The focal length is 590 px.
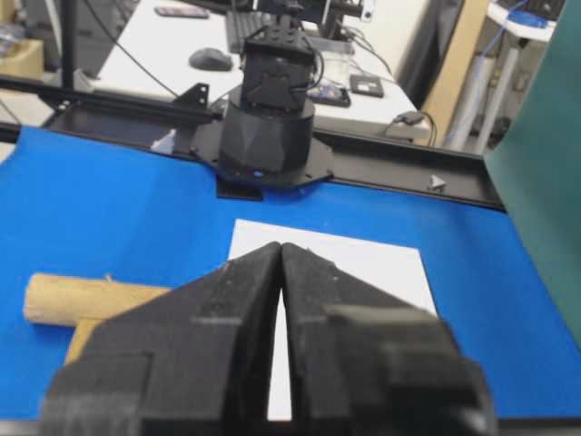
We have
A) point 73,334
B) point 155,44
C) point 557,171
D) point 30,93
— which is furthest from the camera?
point 155,44

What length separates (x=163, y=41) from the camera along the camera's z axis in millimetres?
1283

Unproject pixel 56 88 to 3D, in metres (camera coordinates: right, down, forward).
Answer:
(-0.351, -0.211, 0.899)

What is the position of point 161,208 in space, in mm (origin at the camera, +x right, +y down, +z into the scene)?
(-146, -21, 686)

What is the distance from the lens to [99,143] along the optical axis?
80.1 centimetres

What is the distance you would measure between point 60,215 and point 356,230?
0.340 m

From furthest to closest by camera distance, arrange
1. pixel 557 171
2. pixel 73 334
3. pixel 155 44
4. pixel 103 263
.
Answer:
pixel 155 44 → pixel 557 171 → pixel 103 263 → pixel 73 334

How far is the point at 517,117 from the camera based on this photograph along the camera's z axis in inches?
33.97

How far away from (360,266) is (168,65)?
26.99 inches

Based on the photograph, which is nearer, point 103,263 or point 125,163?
point 103,263

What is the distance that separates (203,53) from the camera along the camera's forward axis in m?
1.162

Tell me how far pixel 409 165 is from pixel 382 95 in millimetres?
338

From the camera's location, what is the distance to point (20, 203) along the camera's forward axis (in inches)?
25.36

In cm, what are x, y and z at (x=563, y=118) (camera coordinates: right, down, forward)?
(34.5, -13.5, 73.6)

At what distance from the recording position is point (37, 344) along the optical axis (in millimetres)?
476

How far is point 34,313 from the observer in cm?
48.7

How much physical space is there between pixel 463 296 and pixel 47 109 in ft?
2.192

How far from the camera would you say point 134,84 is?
1.024m

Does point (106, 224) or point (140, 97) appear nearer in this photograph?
point (106, 224)

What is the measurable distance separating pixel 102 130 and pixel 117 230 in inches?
10.46

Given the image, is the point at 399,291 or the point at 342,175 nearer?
the point at 399,291

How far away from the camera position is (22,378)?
445 millimetres

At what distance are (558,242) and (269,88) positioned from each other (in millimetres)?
386
